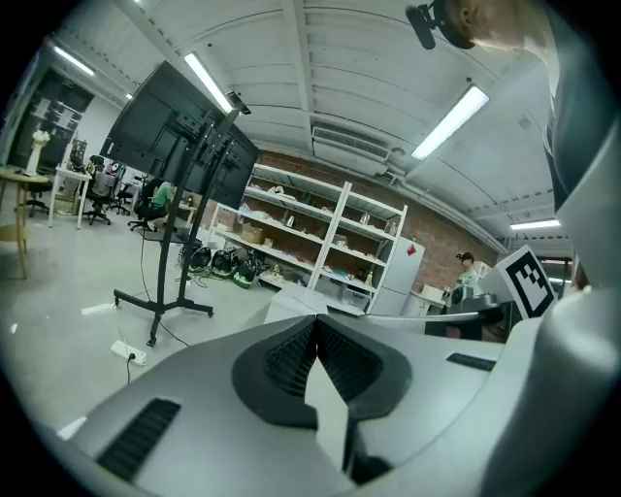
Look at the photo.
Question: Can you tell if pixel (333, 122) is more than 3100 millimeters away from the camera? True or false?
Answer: false

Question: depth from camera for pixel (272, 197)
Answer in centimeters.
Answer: 225.2

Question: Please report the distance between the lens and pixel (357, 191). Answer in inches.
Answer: 111.9

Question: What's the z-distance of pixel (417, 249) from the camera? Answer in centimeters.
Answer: 215.2

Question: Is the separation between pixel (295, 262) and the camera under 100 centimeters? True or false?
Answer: false

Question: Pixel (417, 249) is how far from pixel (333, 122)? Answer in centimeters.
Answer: 255.1

